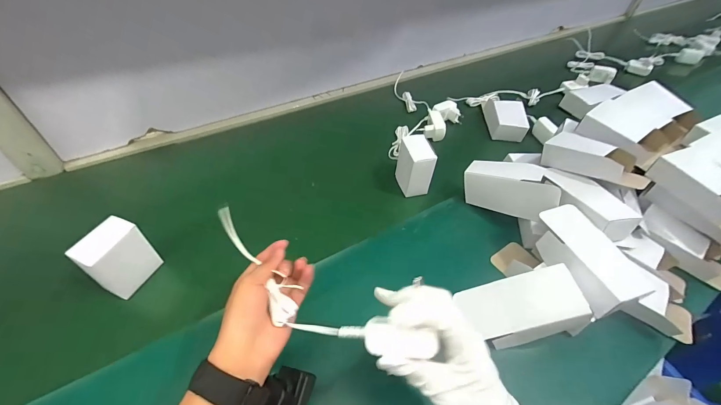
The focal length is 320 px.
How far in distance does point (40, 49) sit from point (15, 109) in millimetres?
104

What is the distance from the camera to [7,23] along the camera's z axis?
441mm

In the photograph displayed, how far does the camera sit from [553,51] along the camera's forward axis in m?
1.078

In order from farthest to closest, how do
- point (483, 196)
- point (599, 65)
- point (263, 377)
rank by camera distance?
point (599, 65) → point (483, 196) → point (263, 377)

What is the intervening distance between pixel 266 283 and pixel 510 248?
379mm

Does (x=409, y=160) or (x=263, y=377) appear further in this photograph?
(x=409, y=160)

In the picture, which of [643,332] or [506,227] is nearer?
[643,332]

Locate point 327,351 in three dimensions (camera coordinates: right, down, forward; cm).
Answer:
(-4.3, 19.4, 41.6)

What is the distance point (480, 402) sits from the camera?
0.818 feet

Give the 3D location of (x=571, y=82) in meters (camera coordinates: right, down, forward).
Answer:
(0.569, -0.325, 0.863)

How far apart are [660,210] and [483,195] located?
0.276 meters

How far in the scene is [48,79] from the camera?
500 millimetres

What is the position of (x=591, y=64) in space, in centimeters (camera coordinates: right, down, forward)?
(68.5, -41.0, 94.9)

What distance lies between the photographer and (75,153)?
22.93 inches

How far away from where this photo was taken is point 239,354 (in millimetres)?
268

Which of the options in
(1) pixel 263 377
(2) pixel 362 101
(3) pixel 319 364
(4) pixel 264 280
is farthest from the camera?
(2) pixel 362 101

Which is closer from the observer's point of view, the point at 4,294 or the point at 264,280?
the point at 264,280

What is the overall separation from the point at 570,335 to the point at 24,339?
80.7 centimetres

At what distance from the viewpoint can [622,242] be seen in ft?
1.528

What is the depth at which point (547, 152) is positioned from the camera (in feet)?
1.784

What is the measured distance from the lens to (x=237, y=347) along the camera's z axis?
0.269 metres

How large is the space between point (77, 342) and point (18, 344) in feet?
0.255

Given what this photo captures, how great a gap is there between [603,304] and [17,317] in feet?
2.722
